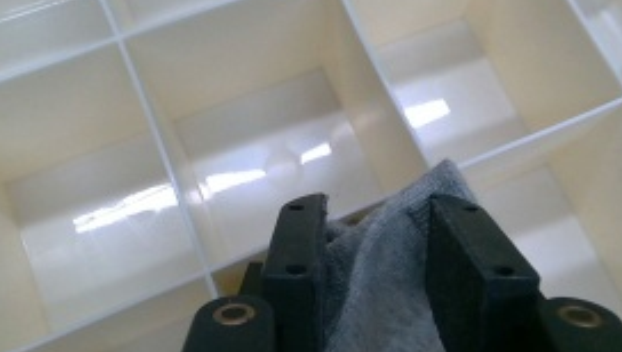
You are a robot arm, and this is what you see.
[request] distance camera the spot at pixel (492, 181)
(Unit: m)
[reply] The spot at pixel (492, 181) sits about 0.152 m away.
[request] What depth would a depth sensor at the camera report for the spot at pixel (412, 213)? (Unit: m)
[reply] It's 0.096 m away.
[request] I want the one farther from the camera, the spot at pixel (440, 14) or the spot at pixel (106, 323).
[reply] The spot at pixel (440, 14), by depth.
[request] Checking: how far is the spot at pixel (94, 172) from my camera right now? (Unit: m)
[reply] Around 0.162 m.
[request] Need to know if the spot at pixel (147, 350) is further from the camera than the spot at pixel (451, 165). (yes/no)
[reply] yes
